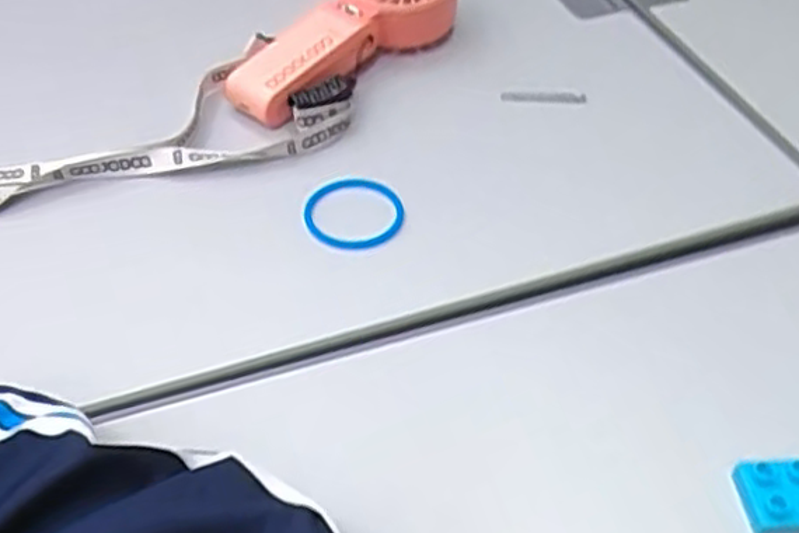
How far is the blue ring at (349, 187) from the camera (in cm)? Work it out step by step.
Opposite edges: (301, 214), (405, 214)
Real size ≈ 5.9 cm
Size in the image = 405 − 301 = 104 px
Focal length ≈ 870 px
Depth = focal length × real size / size in the image = 870 × 5.9 / 104 = 49.4 cm
